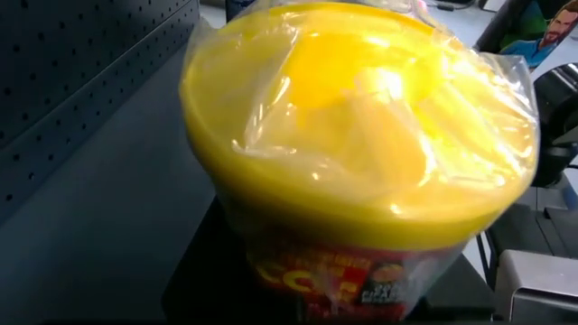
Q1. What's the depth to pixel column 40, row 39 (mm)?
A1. 260 mm

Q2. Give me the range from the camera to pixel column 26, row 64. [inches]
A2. 9.9 in

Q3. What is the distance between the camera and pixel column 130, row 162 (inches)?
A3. 12.6 in

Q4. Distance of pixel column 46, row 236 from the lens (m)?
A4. 0.250 m

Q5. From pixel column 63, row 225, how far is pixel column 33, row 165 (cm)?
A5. 6.9 cm

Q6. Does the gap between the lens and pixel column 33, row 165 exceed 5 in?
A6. yes

